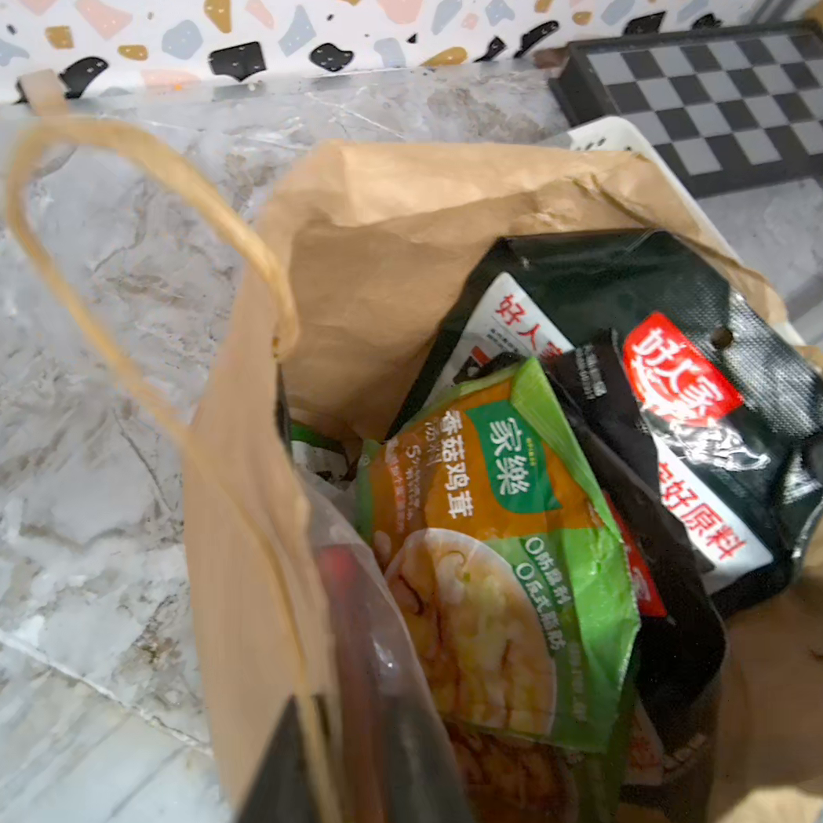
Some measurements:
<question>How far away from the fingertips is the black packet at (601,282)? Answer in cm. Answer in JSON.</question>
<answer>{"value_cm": 16.6}</answer>
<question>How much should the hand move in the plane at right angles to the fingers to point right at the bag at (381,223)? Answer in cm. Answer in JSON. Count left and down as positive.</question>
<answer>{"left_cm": -0.7, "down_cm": -6.5}</answer>
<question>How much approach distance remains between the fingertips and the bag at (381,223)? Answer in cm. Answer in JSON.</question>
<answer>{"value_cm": 11.3}</answer>
